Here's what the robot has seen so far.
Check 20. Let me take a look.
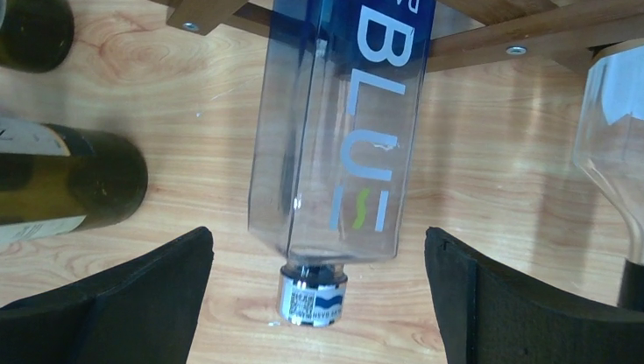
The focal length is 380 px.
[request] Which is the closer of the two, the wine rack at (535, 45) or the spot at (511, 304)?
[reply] the spot at (511, 304)
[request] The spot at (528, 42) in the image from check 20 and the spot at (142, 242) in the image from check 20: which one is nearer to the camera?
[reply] the spot at (528, 42) in the image from check 20
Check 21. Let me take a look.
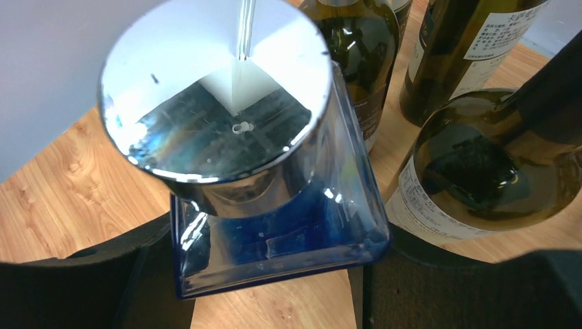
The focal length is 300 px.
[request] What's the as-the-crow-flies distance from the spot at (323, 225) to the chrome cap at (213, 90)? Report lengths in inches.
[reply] 1.8 inches
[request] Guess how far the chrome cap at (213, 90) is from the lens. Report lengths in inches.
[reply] 2.2 inches
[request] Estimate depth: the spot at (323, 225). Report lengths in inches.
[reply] 3.2 inches
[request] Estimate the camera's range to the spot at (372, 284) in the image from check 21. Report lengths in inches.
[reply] 3.7 inches
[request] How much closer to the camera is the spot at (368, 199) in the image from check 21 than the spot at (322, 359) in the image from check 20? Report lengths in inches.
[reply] 7.1 inches
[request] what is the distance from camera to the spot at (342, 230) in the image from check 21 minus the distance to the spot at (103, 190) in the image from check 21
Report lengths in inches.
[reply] -12.7 inches
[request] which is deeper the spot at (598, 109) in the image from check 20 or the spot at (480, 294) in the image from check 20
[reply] the spot at (598, 109) in the image from check 20
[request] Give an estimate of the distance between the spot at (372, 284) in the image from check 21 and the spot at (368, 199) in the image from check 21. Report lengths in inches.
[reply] 1.2 inches
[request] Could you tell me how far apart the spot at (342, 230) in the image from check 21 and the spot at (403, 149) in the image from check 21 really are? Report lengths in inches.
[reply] 11.7 inches
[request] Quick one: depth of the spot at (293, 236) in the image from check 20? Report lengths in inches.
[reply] 6.2 inches
